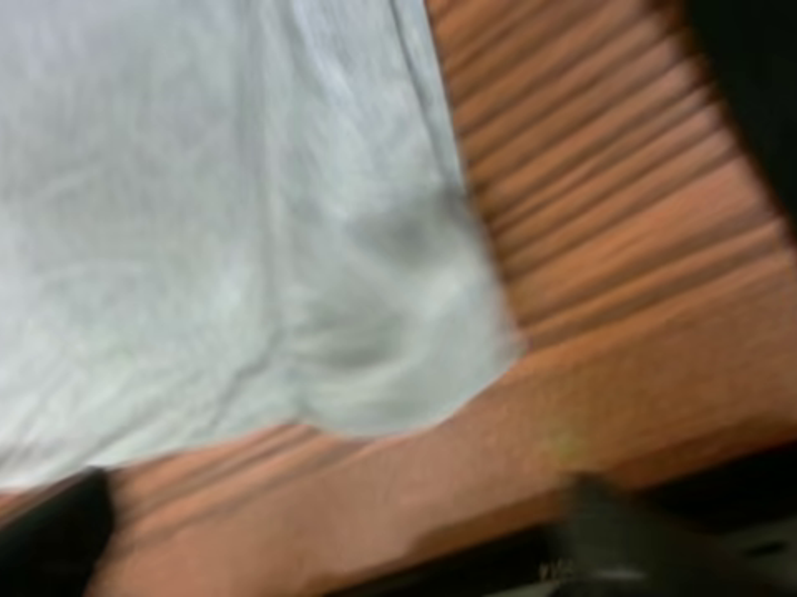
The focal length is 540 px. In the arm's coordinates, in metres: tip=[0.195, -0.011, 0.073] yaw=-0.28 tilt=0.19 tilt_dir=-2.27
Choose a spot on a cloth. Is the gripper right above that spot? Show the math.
Cloth: pixel (153, 264)
Spot straight below the gripper: (364, 255)
Error right in the picture ~ -0.070 m
Error up in the picture ~ -0.008 m
Picture right, in the arm's axes = (cos(yaw), sin(yaw)) = (cos(-0.28), sin(-0.28)) = (0.961, -0.276)
Picture up, in the arm's axes = (-sin(yaw), cos(yaw)) = (0.276, 0.961)
Move = error right * picture right + error up * picture up = -0.070 * (0.961, -0.276) + (-0.008) * (0.276, 0.961) = (-0.069, 0.012) m
Goal = tip + move = (0.195, -0.011) + (-0.069, 0.012) = (0.126, 0.001) m
Length of the move = sqrt((-0.069)**2 + 0.012**2) = 0.070 m
Lined up (within 0.02 m)? 0.070 >= 0.02, so no
